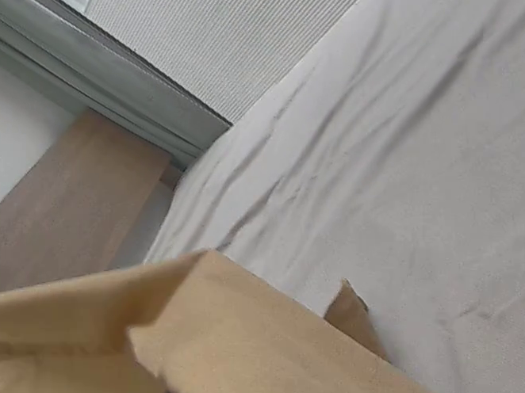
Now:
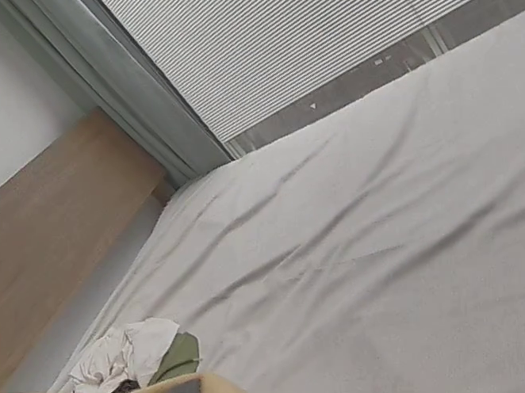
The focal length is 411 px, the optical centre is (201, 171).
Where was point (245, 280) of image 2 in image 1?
[245, 220]
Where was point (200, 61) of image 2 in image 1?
[175, 35]
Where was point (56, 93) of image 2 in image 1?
[45, 104]
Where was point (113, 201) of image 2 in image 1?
[120, 194]
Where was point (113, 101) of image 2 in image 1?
[100, 96]
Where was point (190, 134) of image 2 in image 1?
[184, 109]
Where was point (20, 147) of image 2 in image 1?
[15, 162]
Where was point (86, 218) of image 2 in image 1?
[94, 215]
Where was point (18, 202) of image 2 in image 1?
[22, 212]
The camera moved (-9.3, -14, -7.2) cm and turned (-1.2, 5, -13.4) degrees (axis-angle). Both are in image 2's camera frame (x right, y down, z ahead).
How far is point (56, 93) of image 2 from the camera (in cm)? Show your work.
Match in image 1: (45, 104)
Lens distortion: too large to triangulate
Estimated depth ≈ 157.8 cm
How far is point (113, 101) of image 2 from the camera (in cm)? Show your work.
Match in image 1: (100, 96)
Lens distortion: small
With the camera's turn undone = (100, 96) rotated by (1.2, -5, 13.4) degrees = (83, 59)
Parallax in y = 59 − 101 = -42 px
Pixels from centre = 59 − 171 = -112 px
Depth = (focal length × move down − pixels from centre × move ahead) / parallax = (411 × (-14) − (-112) × (-7.2)) / (-42) = (-5754 − 806.4) / (-42) = -6560.4 / (-42) = 156.2 cm
